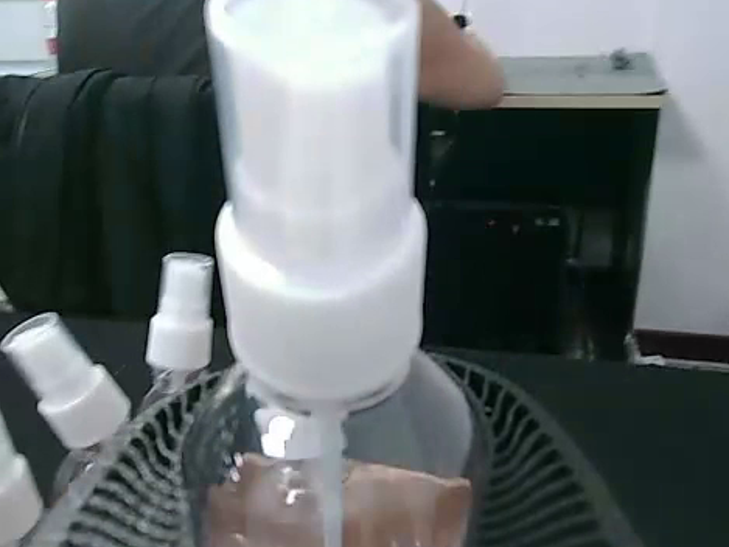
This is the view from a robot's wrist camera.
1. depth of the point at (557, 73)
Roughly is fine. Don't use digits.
One hundred seventy-two centimetres
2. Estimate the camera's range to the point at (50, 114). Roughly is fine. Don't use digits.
Sixty-nine centimetres
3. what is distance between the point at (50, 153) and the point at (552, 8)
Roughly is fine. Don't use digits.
One hundred forty-two centimetres
